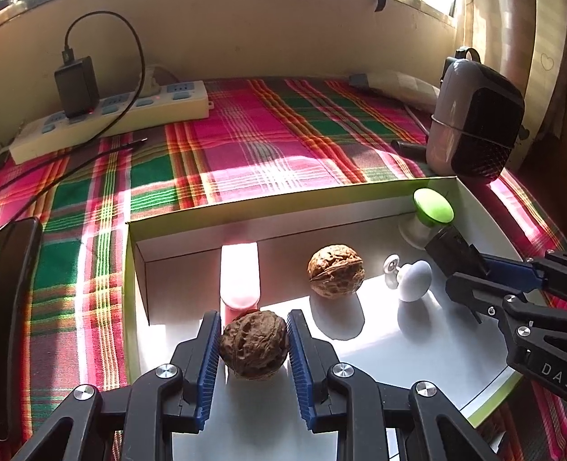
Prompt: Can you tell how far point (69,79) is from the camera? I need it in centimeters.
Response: I'd say 19.9 centimeters.

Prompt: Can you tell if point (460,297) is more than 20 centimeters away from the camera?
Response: Nope

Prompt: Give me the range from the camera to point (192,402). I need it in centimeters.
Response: About 6.4 centimeters.

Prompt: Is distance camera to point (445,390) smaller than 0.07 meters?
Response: Nope

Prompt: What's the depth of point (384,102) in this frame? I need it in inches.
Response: Roughly 15.8 inches from the viewpoint.

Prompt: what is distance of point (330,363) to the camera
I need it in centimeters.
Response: Maybe 8.1 centimeters.

